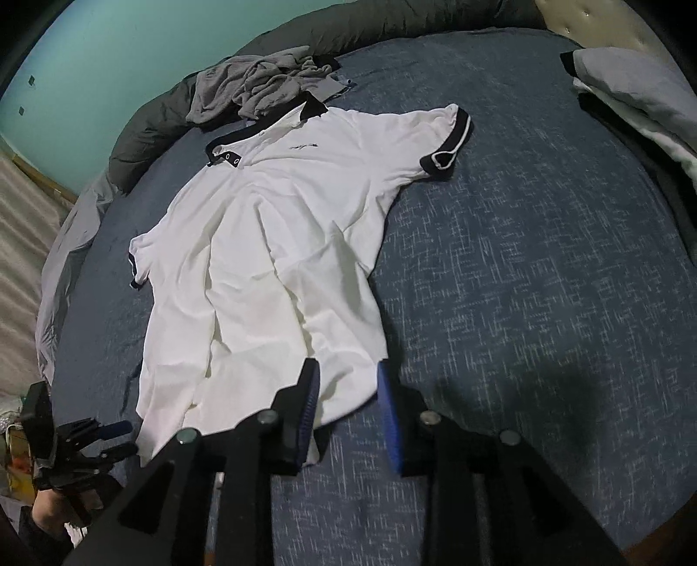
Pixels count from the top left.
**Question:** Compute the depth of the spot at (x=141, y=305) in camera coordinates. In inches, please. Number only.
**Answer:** 15.2

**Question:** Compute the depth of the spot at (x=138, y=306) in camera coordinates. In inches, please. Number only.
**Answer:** 15.3

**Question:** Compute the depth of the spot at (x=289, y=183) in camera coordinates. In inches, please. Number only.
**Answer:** 13.1

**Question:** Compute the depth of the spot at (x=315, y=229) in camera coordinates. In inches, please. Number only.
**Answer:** 11.2

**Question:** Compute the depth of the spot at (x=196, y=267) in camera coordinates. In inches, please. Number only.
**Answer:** 13.3

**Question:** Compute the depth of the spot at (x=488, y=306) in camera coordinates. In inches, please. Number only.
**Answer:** 7.4

